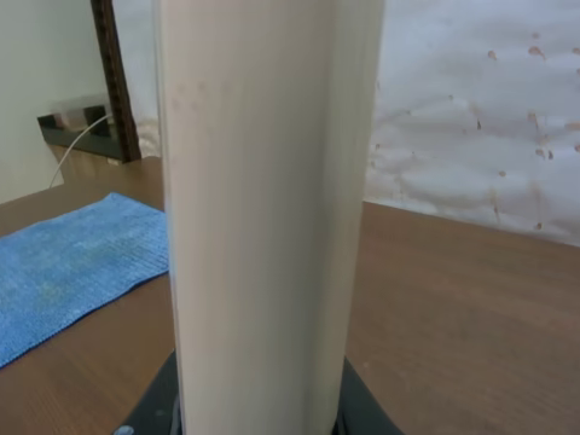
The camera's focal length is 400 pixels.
- nearest pick (the surface at (459, 54), the surface at (539, 337)): the surface at (539, 337)
- the surface at (516, 222) depth: 43.8 cm
- the surface at (539, 271) depth (from camera): 37.6 cm
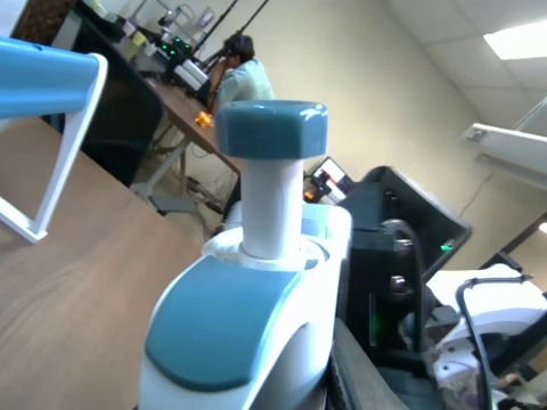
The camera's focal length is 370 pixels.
- nearest pick (the surface at (389, 281), the surface at (83, 66)): the surface at (389, 281)
- the surface at (187, 181) depth: 244.3 cm
- the surface at (354, 71) depth (from camera): 318.3 cm
